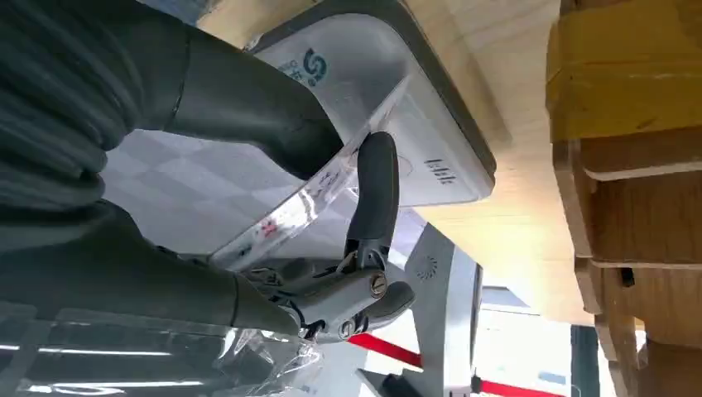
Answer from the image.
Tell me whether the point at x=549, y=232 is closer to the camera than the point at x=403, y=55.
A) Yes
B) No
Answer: B
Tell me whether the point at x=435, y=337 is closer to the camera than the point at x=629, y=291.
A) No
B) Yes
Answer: A
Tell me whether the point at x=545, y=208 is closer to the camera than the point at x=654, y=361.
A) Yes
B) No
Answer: B
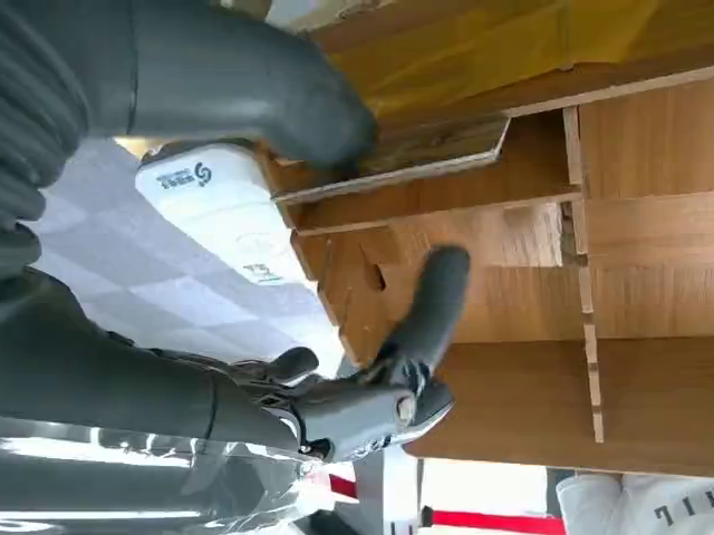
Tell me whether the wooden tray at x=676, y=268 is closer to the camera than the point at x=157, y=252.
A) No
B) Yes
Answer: B
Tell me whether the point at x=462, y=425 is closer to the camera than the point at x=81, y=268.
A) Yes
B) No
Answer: A
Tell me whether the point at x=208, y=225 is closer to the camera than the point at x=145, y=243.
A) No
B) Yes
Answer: B
